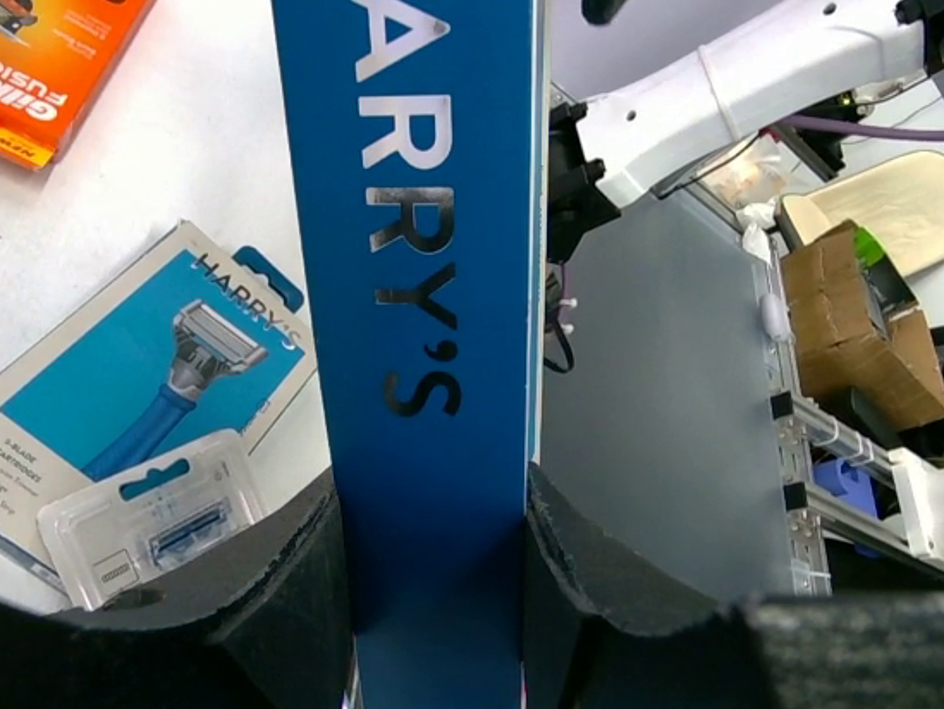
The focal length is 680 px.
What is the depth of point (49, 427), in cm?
30.9
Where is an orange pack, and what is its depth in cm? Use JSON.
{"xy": [19, 49], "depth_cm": 36.9}
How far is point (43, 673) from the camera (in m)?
0.04
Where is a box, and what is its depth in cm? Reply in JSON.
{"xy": [841, 350], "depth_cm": 113.4}
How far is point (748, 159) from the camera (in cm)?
96.4
